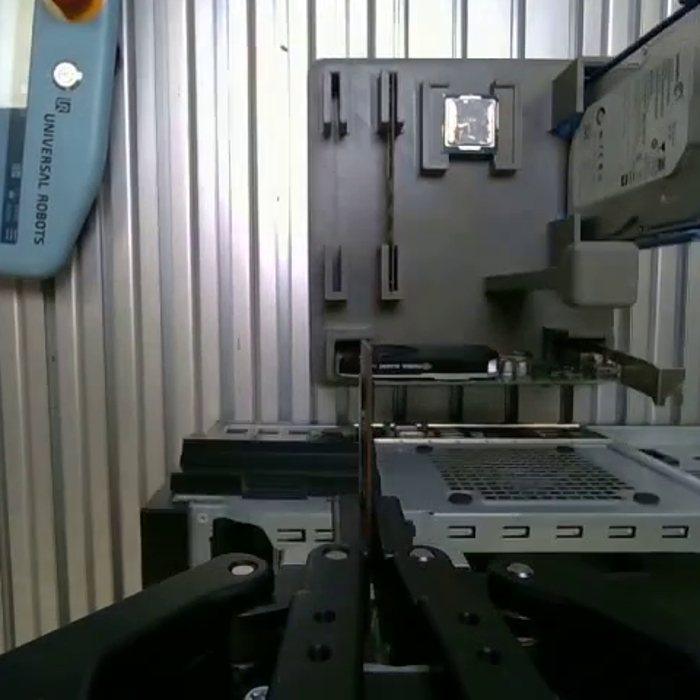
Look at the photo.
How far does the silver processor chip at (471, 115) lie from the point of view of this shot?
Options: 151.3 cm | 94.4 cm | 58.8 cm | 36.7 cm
36.7 cm
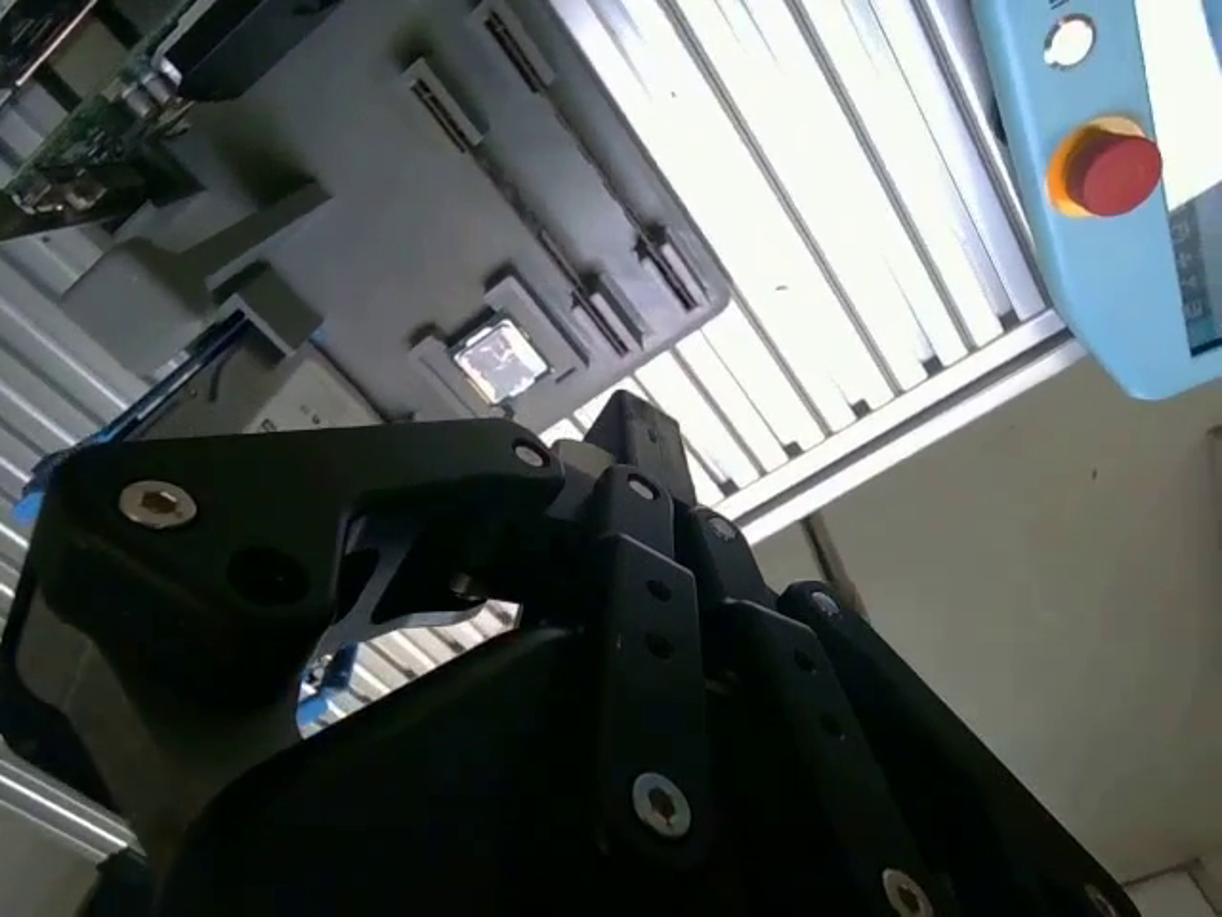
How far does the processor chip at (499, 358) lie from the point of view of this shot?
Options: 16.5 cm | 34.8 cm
34.8 cm
